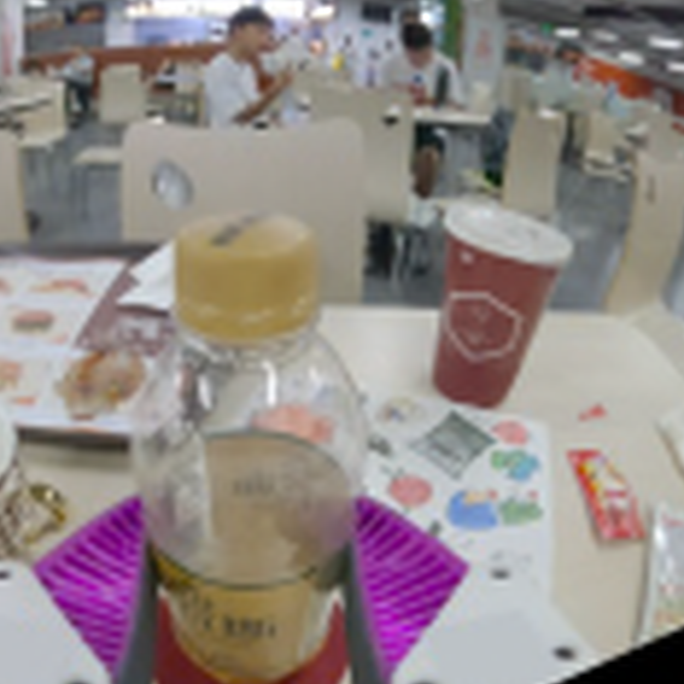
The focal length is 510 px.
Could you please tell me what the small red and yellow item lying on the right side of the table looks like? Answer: A small condiment packet
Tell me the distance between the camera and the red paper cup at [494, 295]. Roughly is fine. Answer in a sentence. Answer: Its depth is about 309 millimeters.
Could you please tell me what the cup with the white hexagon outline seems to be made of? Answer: Paper, it seems
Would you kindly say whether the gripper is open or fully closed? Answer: Open, around a bottle
